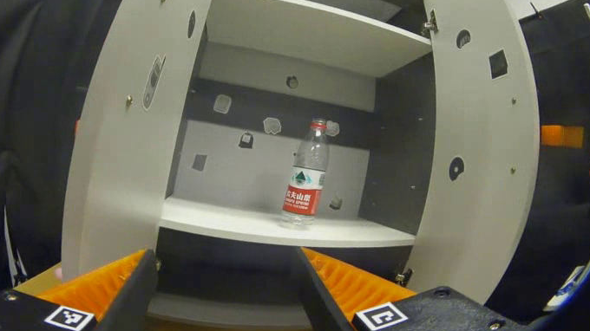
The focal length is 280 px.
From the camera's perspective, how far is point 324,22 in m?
0.500

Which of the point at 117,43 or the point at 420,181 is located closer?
the point at 117,43

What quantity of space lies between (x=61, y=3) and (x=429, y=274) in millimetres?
1416

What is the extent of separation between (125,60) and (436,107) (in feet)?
1.855

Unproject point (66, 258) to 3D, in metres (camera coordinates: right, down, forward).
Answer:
(-0.151, 0.086, 0.137)

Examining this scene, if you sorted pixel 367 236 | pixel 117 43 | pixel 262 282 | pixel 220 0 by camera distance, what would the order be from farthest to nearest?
pixel 262 282 > pixel 367 236 > pixel 220 0 > pixel 117 43

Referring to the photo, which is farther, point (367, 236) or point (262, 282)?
point (262, 282)

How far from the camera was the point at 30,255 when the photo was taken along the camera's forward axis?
58.8 centimetres

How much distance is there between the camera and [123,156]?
19.0 centimetres

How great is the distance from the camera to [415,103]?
1.998ft

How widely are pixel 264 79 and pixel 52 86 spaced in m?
0.713

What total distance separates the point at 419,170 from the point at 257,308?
1.584 ft

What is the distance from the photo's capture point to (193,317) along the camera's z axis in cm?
43.7

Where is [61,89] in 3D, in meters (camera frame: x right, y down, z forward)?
(-0.761, -0.259, 0.640)

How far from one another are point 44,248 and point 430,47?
133.1 centimetres

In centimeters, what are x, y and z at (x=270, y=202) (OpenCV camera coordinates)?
(-6.3, 11.4, 74.6)

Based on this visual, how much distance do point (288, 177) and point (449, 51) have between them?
1.744 ft

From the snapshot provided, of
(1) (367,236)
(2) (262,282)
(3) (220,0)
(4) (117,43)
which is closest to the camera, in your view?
(4) (117,43)

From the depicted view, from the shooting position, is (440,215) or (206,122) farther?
(206,122)

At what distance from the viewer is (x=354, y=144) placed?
0.794 meters

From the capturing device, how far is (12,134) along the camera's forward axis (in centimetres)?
50.9

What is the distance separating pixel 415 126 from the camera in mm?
606

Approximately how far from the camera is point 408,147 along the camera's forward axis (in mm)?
629
